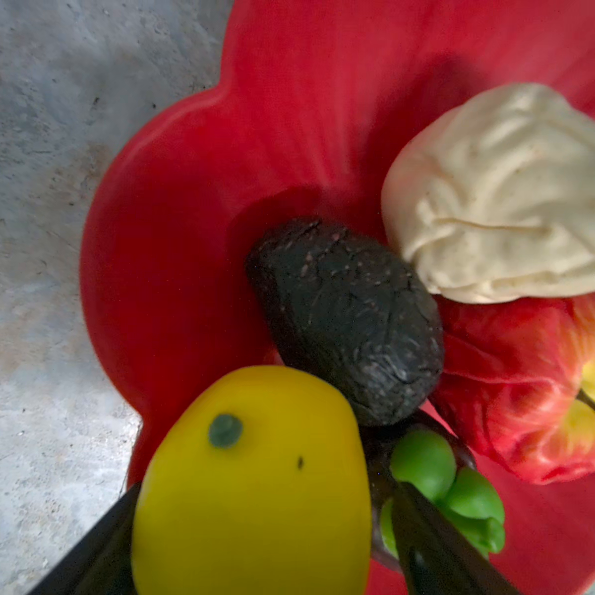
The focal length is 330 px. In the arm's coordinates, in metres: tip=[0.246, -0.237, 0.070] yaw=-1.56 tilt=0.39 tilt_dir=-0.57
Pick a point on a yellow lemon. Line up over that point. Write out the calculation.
Yellow lemon: pixel (254, 515)
Spot straight below the gripper: (273, 492)
Offset right in the picture ≈ -0.010 m
Offset up in the picture ≈ 0.014 m, after correcting for the viewing angle (in raw pixels, the point is below the landing spot)
Picture right, in the arm's axes = (cos(yaw), sin(yaw)) = (cos(-1.56), sin(-1.56)) = (0.011, -1.000)
Picture up, in the arm's axes = (-sin(yaw), cos(yaw)) = (1.000, 0.011)
Move = offset right × picture right + offset up × picture up = -0.010 × (0.011, -1.000) + 0.014 × (1.000, 0.011) = (0.014, 0.010) m
Target = tip + move = (0.246, -0.237) + (0.014, 0.010) = (0.260, -0.227) m
Distance to move = √(0.014² + 0.010²) = 0.017 m
Lined up already (within 0.02 m)? 0.017 < 0.02, so yes
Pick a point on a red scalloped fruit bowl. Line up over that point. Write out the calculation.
Red scalloped fruit bowl: pixel (339, 75)
Spot straight below the gripper: (273, 492)
Offset right in the picture ≈ 0.031 m
Offset up in the picture ≈ 0.120 m
Picture right, in the arm's axes = (cos(yaw), sin(yaw)) = (cos(-1.56), sin(-1.56)) = (0.011, -1.000)
Picture up, in the arm's axes = (-sin(yaw), cos(yaw)) = (1.000, 0.011)
Move = offset right × picture right + offset up × picture up = 0.031 × (0.011, -1.000) + 0.120 × (1.000, 0.011) = (0.120, -0.030) m
Target = tip + move = (0.246, -0.237) + (0.120, -0.030) = (0.366, -0.267) m
Distance to move = √(0.120² + (-0.030)²) = 0.124 m
Lined up already (within 0.02 m)? 0.124 ≥ 0.02, so no
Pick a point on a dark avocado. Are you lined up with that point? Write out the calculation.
Dark avocado: pixel (353, 319)
Spot straight below the gripper: (273, 492)
Offset right in the picture ≈ 0.028 m
Offset up in the picture ≈ 0.044 m
Picture right, in the arm's axes = (cos(yaw), sin(yaw)) = (cos(-1.56), sin(-1.56)) = (0.011, -1.000)
Picture up, in the arm's axes = (-sin(yaw), cos(yaw)) = (1.000, 0.011)
Move = offset right × picture right + offset up × picture up = 0.028 × (0.011, -1.000) + 0.044 × (1.000, 0.011) = (0.044, -0.028) m
Target = tip + move = (0.246, -0.237) + (0.044, -0.028) = (0.290, -0.265) m
Distance to move = √(0.044² + (-0.028)²) = 0.052 m
Lined up (within 0.02 m)? 0.052 ≥ 0.02, so no
